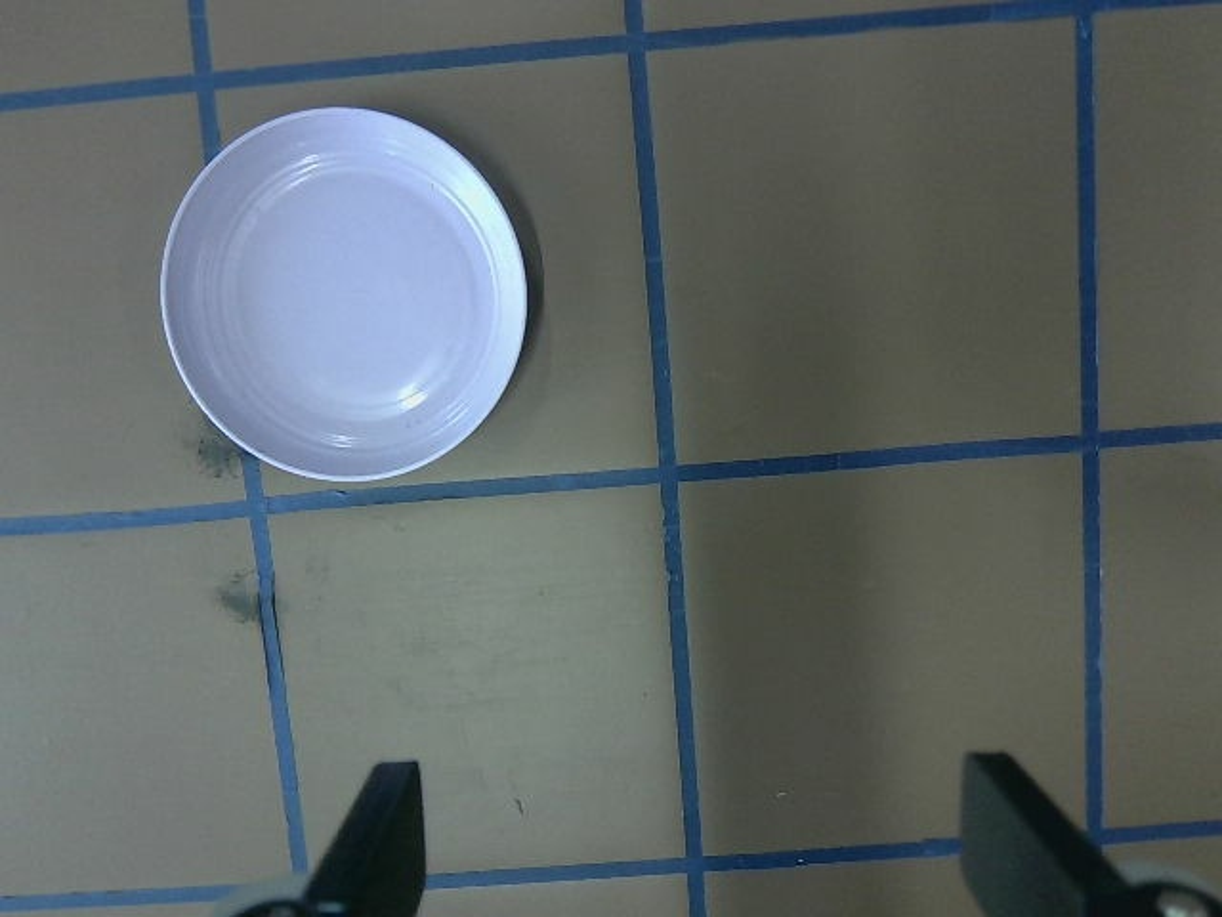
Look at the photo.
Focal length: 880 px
The lavender plate at (344, 289) is approximately 19.8 cm in width.
